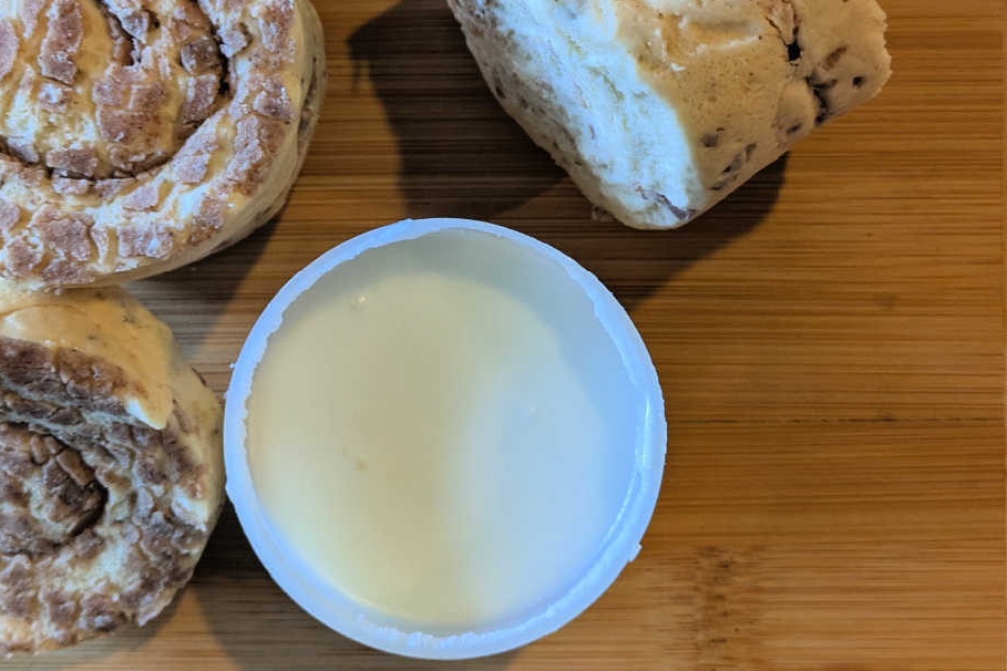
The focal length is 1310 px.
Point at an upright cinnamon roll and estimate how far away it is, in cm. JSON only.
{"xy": [81, 63], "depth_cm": 16.7}
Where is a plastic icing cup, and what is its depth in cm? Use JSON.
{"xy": [443, 437], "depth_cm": 17.9}
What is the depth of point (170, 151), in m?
0.170
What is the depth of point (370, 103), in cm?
19.7
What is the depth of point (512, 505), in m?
0.179
